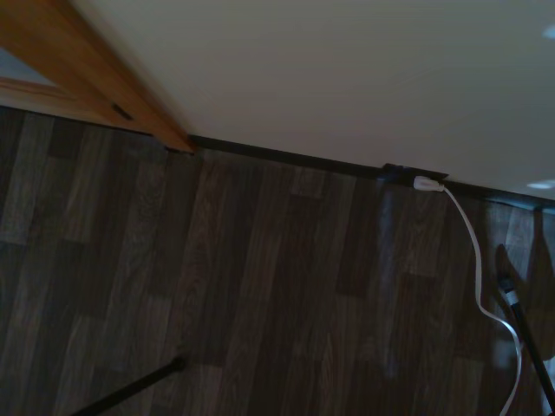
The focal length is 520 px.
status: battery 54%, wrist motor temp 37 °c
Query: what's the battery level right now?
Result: it's at 54%.
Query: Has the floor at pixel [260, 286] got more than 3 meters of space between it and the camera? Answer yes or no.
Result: No
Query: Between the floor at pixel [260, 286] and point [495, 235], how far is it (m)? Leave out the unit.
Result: 0.66
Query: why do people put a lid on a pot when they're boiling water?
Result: it keeps the heat in so the water boils faster.
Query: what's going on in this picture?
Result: it's a view down at a dark wood-look floor by a pale wall, with a wooden frame on the left, a white cord plugged in near the bottom of the wall, and a couple of thin black rods near the bottom of the view.
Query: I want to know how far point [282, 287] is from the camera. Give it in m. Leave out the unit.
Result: 1.41
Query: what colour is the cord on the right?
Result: the cord is white.
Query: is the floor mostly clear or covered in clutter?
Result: it's mostly clear.
